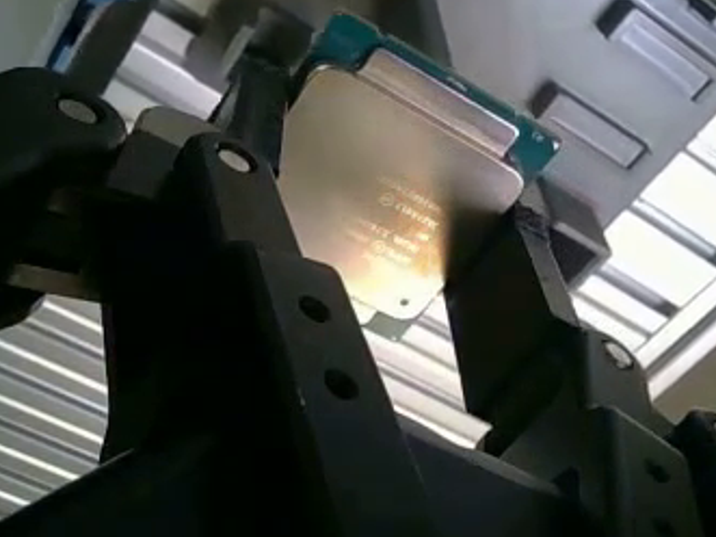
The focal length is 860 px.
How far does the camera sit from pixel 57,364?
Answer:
about 0.484 meters
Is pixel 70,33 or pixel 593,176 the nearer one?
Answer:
pixel 70,33
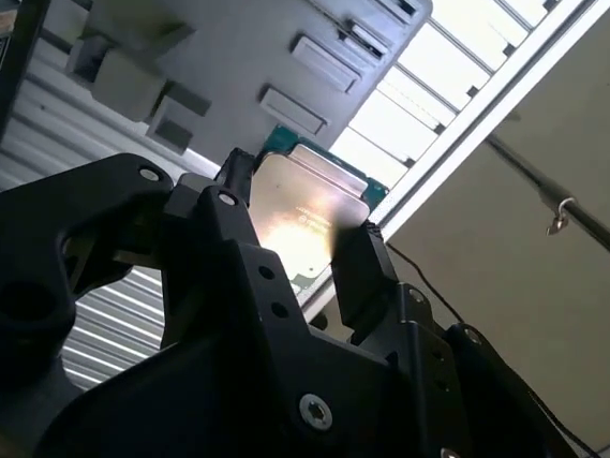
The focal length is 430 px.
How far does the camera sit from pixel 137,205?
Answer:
about 0.097 meters
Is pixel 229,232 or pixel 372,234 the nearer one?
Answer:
pixel 229,232
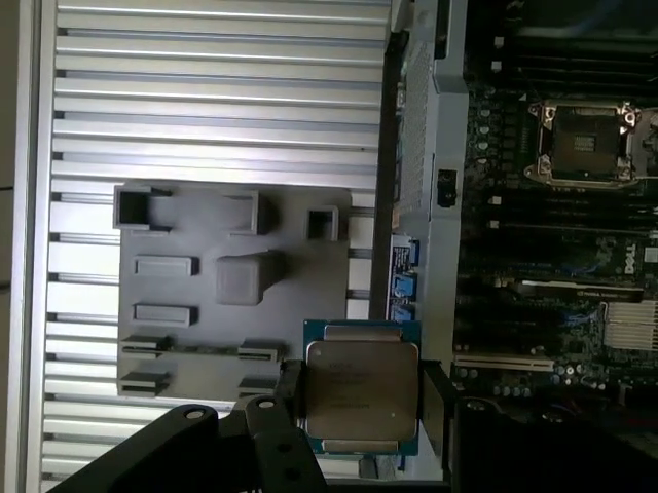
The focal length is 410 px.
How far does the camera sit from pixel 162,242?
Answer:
about 0.386 meters
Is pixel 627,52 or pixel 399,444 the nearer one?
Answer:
pixel 399,444
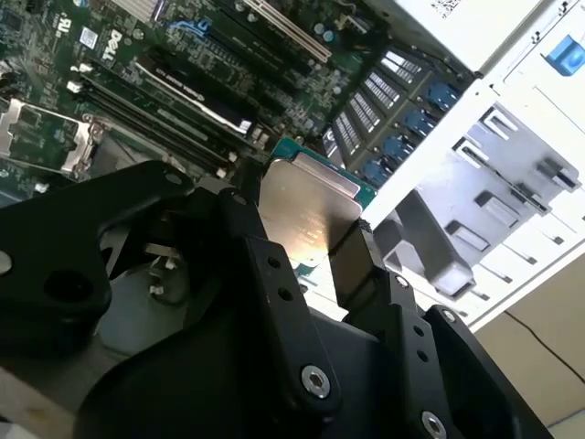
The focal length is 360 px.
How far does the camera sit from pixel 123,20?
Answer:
about 0.294 meters
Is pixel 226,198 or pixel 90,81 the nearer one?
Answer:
pixel 226,198
